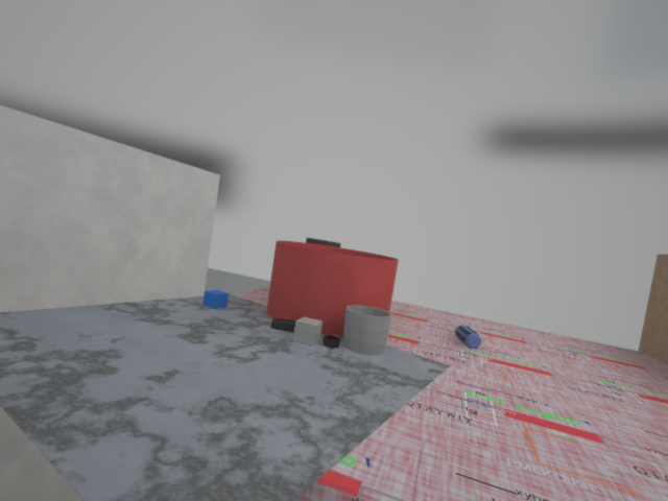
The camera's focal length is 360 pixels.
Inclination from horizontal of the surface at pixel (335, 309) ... 90 deg
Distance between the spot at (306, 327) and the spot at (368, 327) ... 7.6cm
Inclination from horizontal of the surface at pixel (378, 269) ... 90 deg
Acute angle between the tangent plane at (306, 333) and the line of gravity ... 0 deg
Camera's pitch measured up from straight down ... 87 deg
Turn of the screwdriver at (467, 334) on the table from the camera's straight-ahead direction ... 1 deg
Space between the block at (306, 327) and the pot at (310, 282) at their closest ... 3.1cm
